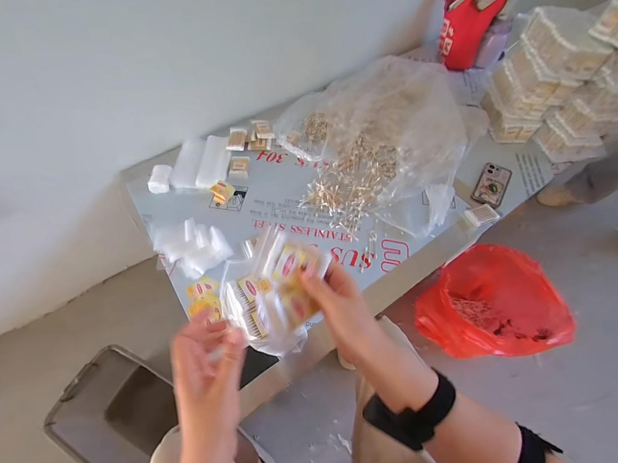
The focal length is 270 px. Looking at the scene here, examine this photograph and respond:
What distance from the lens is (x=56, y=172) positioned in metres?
0.79

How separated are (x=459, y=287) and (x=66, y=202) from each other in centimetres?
144.8

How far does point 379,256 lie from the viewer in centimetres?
70.6

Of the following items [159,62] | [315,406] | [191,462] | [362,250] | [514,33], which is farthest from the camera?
[514,33]

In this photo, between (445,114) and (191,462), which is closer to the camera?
(191,462)

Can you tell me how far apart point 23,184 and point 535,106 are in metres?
1.48

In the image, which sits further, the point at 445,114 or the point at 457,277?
the point at 457,277

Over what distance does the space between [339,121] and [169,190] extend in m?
0.57

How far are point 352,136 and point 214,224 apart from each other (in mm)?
509

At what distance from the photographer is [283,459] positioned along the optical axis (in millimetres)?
850

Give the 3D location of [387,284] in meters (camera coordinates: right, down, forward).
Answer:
(0.208, 0.139, 0.722)

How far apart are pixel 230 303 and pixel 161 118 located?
69.6 cm

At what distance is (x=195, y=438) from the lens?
24.8 cm

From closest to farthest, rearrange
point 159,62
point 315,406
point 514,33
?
point 159,62
point 315,406
point 514,33

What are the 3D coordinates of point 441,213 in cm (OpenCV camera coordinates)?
(35.6, -4.8, 73.7)

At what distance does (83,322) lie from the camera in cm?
105.4

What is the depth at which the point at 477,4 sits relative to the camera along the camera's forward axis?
3.198 ft

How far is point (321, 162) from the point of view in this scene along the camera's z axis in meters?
0.86

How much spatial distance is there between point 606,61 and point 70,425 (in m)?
1.75

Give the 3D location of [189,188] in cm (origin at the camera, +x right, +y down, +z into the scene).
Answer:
(-34.9, -12.7, 80.6)

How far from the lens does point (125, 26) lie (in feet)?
2.38

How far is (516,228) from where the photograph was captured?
133.7cm

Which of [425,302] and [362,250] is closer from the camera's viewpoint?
[362,250]
